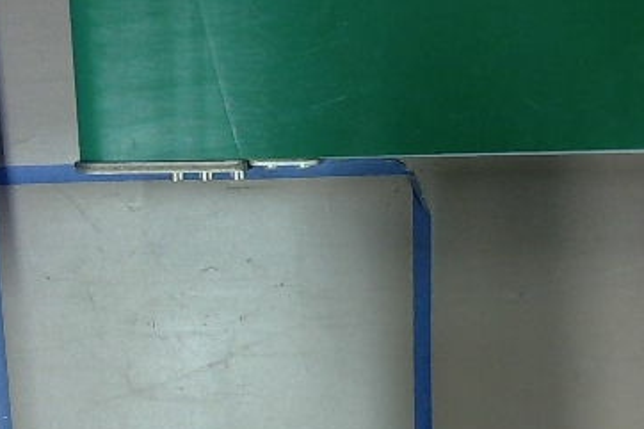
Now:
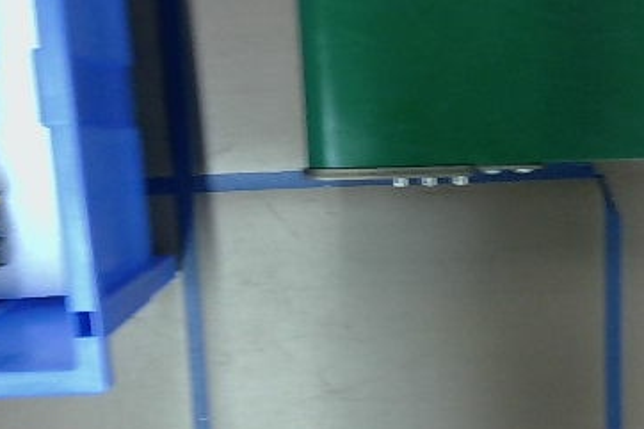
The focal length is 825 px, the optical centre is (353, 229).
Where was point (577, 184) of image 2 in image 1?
[387, 181]
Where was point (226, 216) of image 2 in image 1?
[27, 209]
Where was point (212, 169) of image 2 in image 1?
[12, 161]
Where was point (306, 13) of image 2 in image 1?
[76, 0]
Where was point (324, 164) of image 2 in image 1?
[94, 158]
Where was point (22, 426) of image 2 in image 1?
out of view
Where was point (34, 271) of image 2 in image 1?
out of view
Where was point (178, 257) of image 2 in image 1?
out of view
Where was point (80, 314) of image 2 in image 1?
out of view
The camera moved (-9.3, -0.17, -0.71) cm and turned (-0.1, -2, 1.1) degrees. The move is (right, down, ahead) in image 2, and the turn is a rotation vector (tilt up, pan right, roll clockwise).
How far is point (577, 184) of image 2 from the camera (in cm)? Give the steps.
Same point in image 1: (387, 181)
Lens distortion: small
Without the rotation = (387, 181) rotated by (0.1, 2, -1.1) degrees = (415, 179)
Parallax in x = 415 - 577 = -162 px
Pixels from centre = 415 - 353 = 62 px
Depth = (focal length * move right - pixels from centre * move ahead) / parallax = (825 * (-9.3) - 62 * (-0.71)) / (-162) = (-7672.5 - (-44.02)) / (-162) = -7628.48 / (-162) = 47.1 cm
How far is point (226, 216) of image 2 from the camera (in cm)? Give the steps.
Same point in image 1: (27, 209)
Lens distortion: small
Without the rotation = (27, 209) rotated by (0.1, 2, -1.1) degrees = (60, 214)
Parallax in x = 60 - 226 = -166 px
Pixels from centre = 60 - 353 = -293 px
Depth = (focal length * move right - pixels from centre * move ahead) / parallax = (825 * (-9.3) - (-293) * (-0.71)) / (-166) = (-7672.5 - 208.03) / (-166) = -7880.53 / (-166) = 47.5 cm
